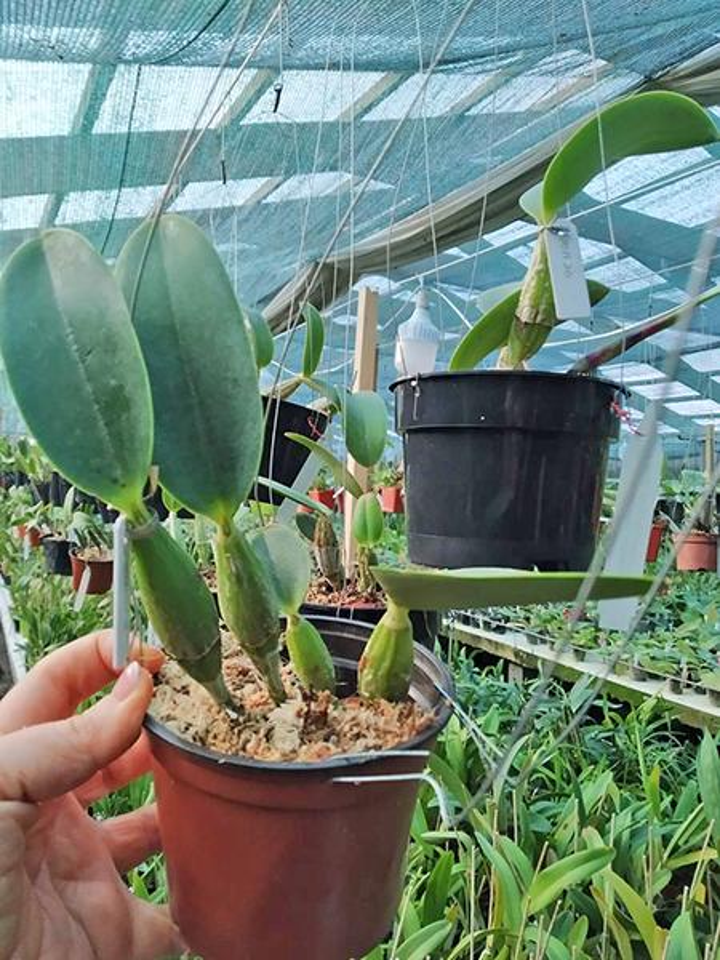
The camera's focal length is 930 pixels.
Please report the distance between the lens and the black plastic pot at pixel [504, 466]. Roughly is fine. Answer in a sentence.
The black plastic pot at pixel [504, 466] sits about 546 mm away.

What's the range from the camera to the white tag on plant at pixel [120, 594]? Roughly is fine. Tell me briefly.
Depth: 364 mm.

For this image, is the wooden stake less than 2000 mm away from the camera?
Yes

